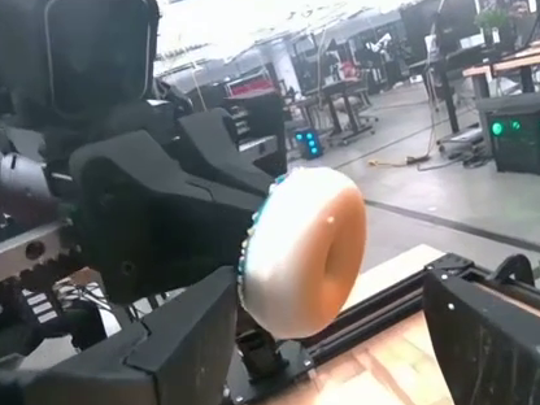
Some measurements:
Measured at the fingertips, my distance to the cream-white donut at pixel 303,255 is 0.5 in.
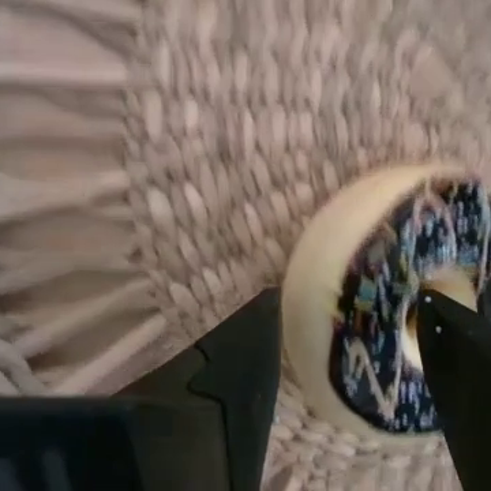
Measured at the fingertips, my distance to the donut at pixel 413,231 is 1.1 in.
